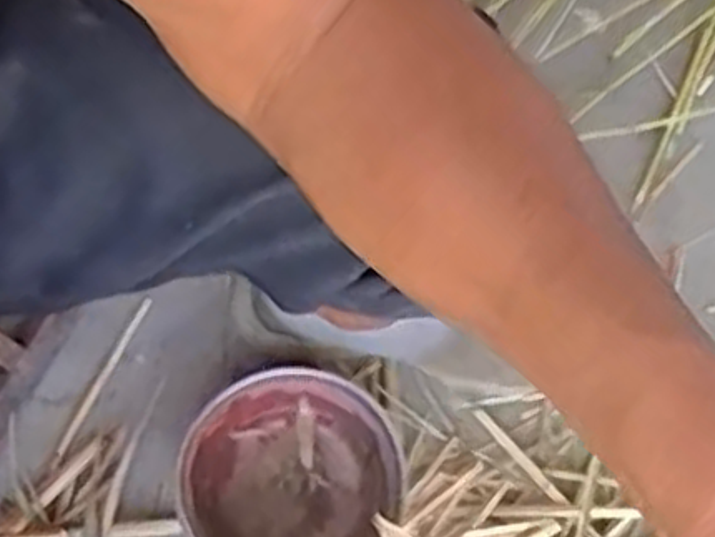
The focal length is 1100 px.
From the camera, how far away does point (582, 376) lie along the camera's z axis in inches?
12.23

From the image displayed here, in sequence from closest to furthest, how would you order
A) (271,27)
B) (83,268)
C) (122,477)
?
(271,27) → (83,268) → (122,477)

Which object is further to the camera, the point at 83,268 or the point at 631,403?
the point at 83,268

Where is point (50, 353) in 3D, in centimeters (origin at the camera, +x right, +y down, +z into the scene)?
(-24.2, 6.7, 86.8)

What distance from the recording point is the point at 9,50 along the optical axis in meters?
0.48

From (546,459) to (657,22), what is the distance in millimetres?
429

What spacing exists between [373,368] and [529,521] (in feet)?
0.55

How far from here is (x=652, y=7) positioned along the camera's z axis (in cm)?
101.3

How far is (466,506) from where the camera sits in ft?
2.77

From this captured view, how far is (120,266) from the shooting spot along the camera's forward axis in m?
0.50

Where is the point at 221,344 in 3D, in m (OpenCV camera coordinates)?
(-0.109, 0.062, 0.888)

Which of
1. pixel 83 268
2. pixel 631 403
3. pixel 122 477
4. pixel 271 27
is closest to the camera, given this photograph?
pixel 631 403

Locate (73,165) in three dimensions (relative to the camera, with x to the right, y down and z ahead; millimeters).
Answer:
(-126, -46, 488)

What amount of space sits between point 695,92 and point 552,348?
0.71 metres

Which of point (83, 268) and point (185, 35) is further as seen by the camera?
point (83, 268)

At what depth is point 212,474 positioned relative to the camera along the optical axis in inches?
32.97

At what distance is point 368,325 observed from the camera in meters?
0.80

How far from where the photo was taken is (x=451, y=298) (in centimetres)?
34.8

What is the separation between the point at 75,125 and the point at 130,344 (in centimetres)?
42.5

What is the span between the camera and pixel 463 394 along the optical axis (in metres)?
0.87

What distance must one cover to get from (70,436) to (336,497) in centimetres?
21.4

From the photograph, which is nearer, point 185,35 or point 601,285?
point 601,285

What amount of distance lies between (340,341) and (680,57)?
1.438 ft
